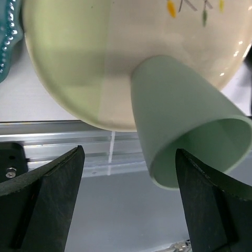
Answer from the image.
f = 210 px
Q: How far is the pale green cup located at (190, 136) displaced sideways from the gripper fingers? In meters, please.
A: right by 0.053
Q: How far to go forward till I'm level with the pale green cup located at (190, 136)? In meters, please. Just the number.
A: 0.028
